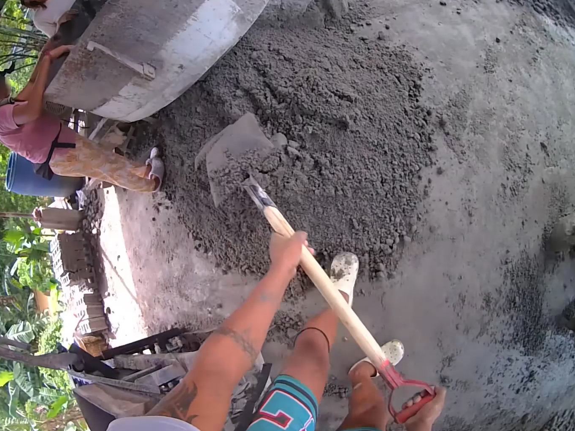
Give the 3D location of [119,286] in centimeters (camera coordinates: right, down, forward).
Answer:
(-160.2, 68.3, 206.8)

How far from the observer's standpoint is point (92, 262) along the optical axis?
7.629ft

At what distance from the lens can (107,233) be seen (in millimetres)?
2224

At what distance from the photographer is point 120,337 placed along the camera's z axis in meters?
2.076

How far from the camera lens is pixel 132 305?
194.0cm

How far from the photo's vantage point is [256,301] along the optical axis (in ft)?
1.507

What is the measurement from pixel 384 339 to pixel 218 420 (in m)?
1.095

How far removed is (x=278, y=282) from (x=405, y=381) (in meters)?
0.385

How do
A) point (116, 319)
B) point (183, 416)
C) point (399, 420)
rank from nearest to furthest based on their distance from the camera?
point (183, 416) → point (399, 420) → point (116, 319)

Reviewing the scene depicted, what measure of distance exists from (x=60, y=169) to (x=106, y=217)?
4.890 feet

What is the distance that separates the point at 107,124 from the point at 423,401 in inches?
78.68

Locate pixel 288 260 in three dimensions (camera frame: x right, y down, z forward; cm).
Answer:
(0.2, 9.5, 55.5)

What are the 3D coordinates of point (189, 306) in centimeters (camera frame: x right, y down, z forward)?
(-65.6, 62.2, 161.0)

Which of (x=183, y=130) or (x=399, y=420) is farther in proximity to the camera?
(x=183, y=130)

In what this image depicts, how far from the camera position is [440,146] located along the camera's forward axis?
103.6 centimetres

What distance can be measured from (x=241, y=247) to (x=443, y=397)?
43.53 inches

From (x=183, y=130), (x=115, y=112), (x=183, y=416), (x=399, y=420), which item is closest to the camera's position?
(x=183, y=416)

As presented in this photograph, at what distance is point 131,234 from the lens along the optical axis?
6.454 feet

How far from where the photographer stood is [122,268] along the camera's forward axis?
1998 millimetres

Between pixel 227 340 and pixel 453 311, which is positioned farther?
pixel 453 311

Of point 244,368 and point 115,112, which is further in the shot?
point 115,112

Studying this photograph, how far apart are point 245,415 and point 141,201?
1.865 meters

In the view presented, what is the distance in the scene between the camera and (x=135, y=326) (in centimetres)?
194.4
